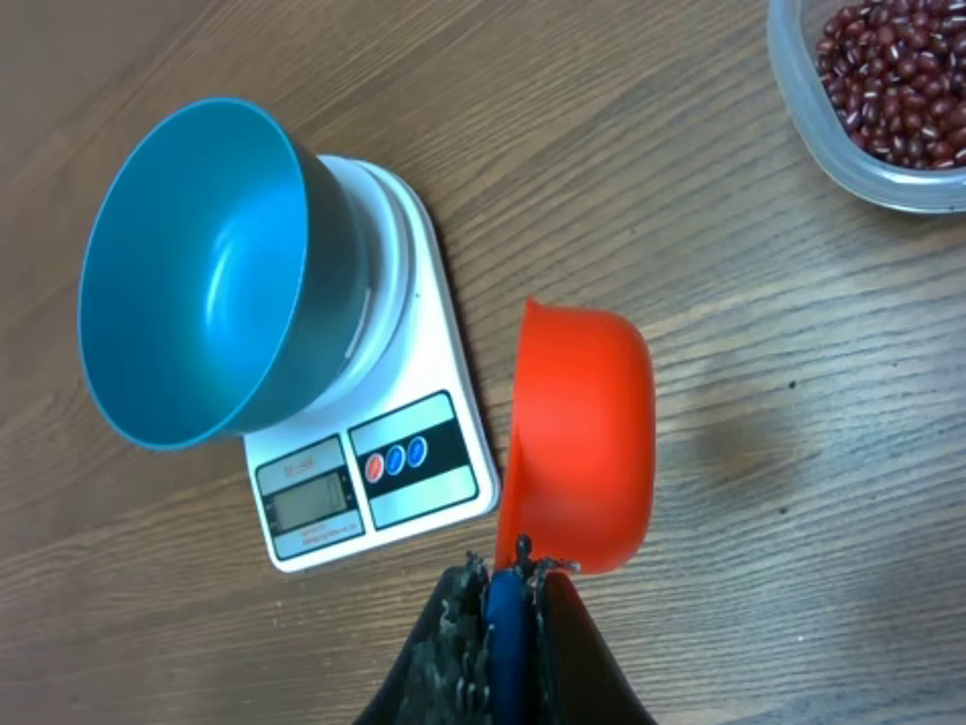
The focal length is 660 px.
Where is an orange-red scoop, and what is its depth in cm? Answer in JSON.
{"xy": [579, 476], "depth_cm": 12.9}
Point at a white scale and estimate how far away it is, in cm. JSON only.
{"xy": [372, 470], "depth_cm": 34.3}
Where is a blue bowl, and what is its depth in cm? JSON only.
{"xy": [222, 277], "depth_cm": 38.1}
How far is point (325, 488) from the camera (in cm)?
35.7
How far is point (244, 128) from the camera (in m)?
0.317
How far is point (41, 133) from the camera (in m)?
0.609
